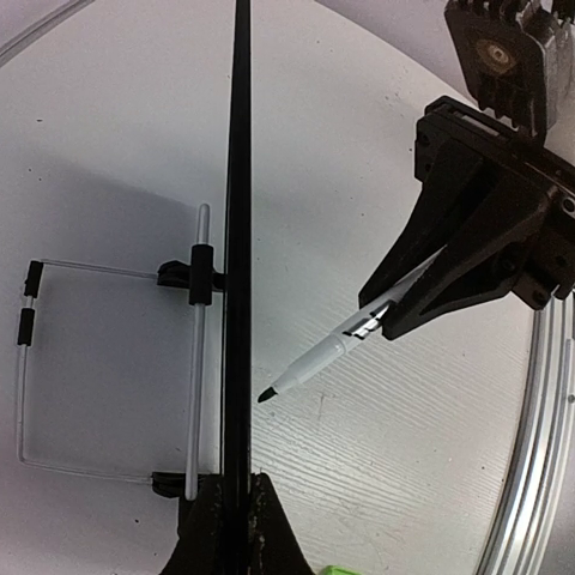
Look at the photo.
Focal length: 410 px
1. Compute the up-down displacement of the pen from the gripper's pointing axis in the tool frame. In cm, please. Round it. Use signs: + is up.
+1
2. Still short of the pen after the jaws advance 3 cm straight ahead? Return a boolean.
true
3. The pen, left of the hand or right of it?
right
